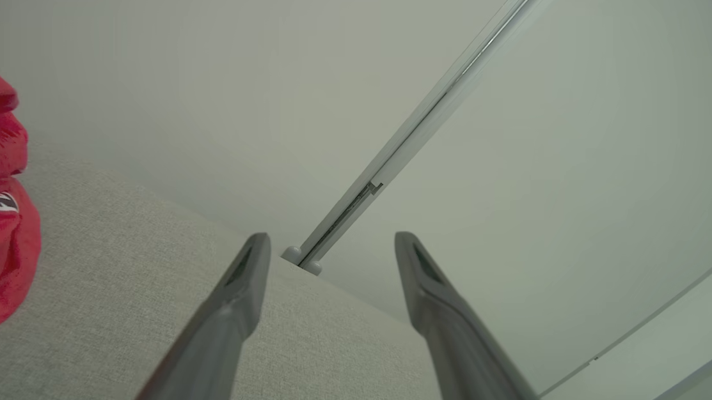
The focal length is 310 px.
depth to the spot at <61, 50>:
0.542 m
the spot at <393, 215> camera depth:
0.785 m
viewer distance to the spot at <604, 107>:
0.752 m
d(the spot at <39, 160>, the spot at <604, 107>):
1.025 m
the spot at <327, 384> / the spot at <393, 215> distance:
0.518 m
